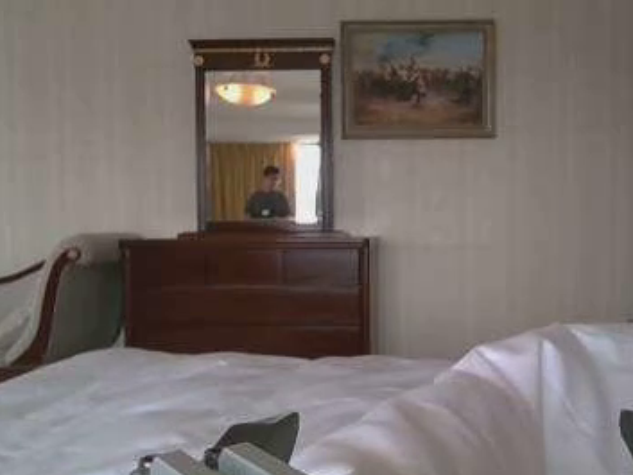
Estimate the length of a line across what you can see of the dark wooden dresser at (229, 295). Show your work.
True size ≈ 111.5 cm
Edges: (126, 295), (368, 295)
Size in pixels = 368 − 126 = 242 px
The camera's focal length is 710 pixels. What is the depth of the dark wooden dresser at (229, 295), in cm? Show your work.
Distance = focal length × true size / size in pixels = 710 × 111.5 / 242 = 327.1 cm
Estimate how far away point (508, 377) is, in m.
0.588
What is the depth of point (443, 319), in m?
3.724
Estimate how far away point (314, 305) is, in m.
3.250
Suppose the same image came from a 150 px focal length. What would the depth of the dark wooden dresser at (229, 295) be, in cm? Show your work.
Distance = focal length × true size / size in pixels = 150 × 111.5 / 242 = 69.1 cm
